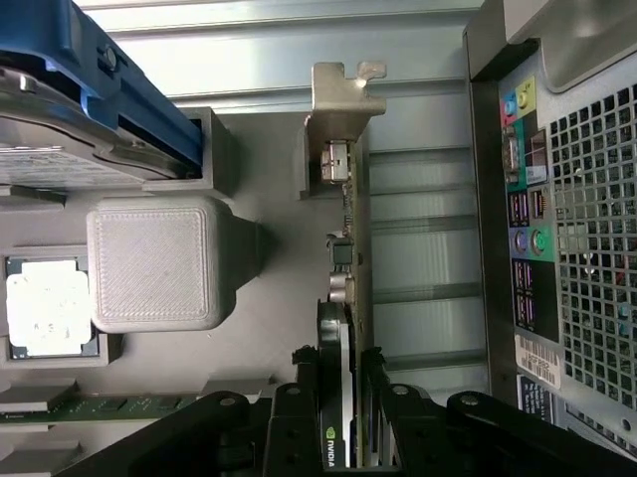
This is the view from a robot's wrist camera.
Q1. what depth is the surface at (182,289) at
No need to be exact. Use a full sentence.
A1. Along the camera's viewing axis, the surface at (182,289) is 0.08 m out.

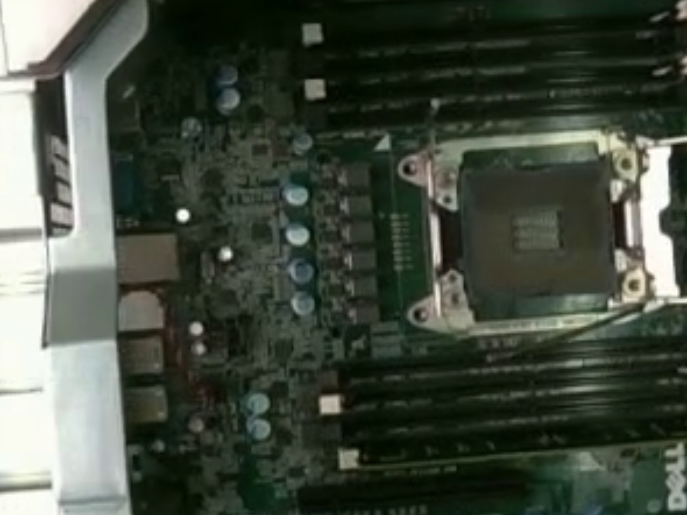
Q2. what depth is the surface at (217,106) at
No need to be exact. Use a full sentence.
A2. Along the camera's viewing axis, the surface at (217,106) is 0.34 m out.

